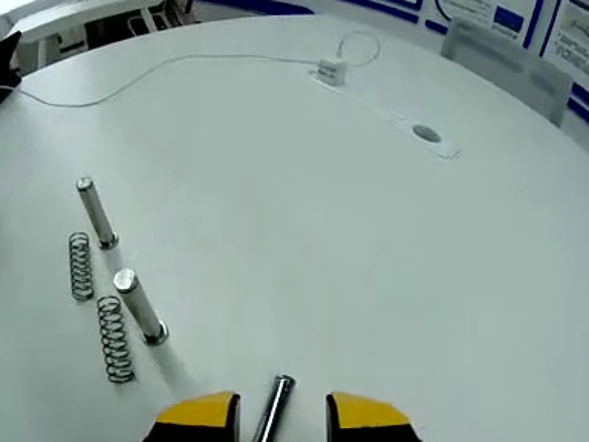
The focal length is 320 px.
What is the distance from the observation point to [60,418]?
12.0 centimetres

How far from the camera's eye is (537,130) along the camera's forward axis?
0.539 metres

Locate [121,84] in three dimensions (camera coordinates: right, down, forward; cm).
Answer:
(-26.1, -21.3, 41.3)

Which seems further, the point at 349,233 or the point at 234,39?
the point at 234,39

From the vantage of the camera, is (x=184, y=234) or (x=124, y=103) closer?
(x=184, y=234)

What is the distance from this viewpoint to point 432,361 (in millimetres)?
177

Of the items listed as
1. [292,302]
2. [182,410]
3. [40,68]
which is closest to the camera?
[182,410]

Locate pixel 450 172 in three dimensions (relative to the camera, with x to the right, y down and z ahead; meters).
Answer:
(0.176, -0.057, 0.333)

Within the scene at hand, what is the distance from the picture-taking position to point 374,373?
0.169m

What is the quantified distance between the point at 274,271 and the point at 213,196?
87 millimetres

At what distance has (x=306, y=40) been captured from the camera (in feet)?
2.143

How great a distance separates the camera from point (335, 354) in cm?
17.6

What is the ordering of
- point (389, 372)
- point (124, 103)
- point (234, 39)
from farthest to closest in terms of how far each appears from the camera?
point (234, 39) → point (124, 103) → point (389, 372)

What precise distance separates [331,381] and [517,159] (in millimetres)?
440

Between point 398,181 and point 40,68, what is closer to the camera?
point 398,181

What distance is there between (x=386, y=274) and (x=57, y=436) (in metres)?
0.239

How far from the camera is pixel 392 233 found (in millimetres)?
252

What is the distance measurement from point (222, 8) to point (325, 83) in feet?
12.316

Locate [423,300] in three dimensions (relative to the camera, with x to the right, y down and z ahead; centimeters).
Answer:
(9.1, 5.5, 20.9)

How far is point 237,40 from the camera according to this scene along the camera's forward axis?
0.605 meters

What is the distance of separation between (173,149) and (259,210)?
12.1cm

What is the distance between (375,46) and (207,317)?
76.3 centimetres

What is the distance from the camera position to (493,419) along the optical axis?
149 mm
